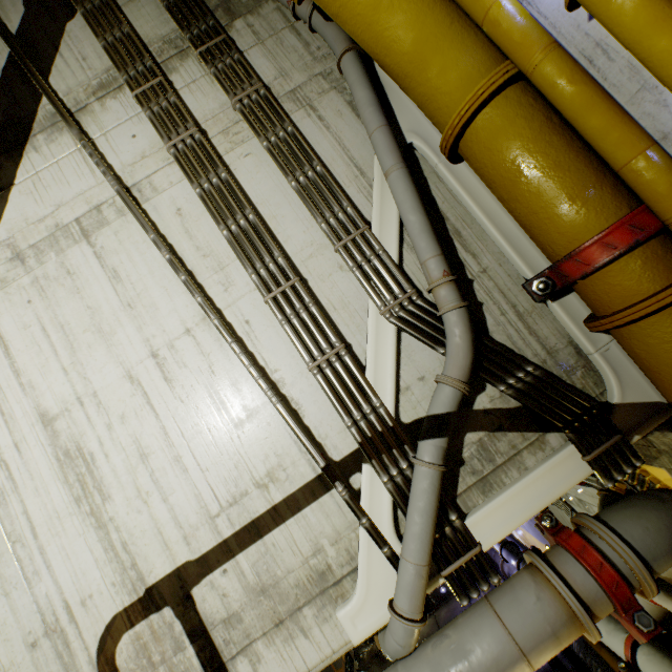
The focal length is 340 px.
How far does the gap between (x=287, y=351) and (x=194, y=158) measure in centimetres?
255

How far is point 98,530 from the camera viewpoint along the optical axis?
10.7 ft

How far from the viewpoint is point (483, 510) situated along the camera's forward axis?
3055 millimetres

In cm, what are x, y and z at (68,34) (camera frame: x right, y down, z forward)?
(-343, -387, 431)

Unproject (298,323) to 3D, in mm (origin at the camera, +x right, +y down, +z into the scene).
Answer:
(-375, -121, 3377)

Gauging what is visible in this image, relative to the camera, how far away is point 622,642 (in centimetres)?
500

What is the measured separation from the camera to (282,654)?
118 inches

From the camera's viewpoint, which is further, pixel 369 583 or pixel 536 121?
pixel 369 583

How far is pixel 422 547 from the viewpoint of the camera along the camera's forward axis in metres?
2.76

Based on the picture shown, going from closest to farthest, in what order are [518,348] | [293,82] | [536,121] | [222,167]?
[536,121], [518,348], [222,167], [293,82]

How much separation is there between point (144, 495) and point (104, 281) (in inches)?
90.3

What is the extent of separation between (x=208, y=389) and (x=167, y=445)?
0.68m

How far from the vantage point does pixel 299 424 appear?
324 cm

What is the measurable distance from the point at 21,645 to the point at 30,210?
174 inches

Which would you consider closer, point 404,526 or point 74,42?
point 404,526

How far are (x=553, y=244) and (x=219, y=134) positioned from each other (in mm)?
3772

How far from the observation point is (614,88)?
2.52 m

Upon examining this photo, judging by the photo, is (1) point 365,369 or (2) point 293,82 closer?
(1) point 365,369

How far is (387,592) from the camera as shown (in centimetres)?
297

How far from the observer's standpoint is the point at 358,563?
3.02 m

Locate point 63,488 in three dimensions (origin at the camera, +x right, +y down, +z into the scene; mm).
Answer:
(-2704, 1516, 3334)

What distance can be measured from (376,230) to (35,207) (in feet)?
12.9

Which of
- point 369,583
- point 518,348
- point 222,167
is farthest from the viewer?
point 222,167
